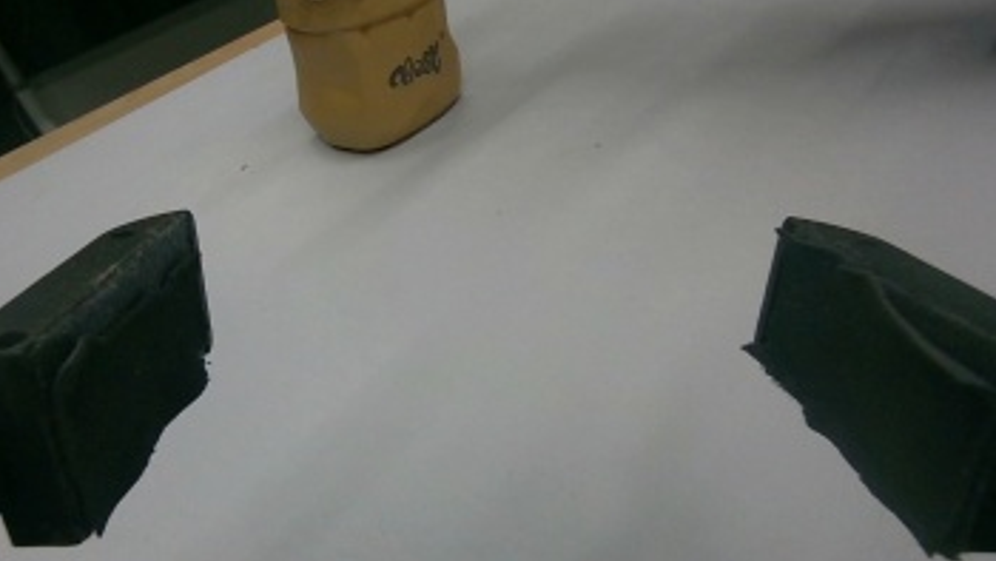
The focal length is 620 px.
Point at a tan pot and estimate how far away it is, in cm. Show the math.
Position in the image: (374, 44)
Edges: (296, 65), (446, 32)
Apparent size = sqrt((446 - 296)^2 + (65 - 32)^2) = 154 px
True size ≈ 7.3 cm
Depth = focal length * true size / apparent size = 620 * 7.3 / 154 = 29.4 cm
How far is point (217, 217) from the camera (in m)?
0.285
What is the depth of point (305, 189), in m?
0.289
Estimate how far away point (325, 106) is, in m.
0.292
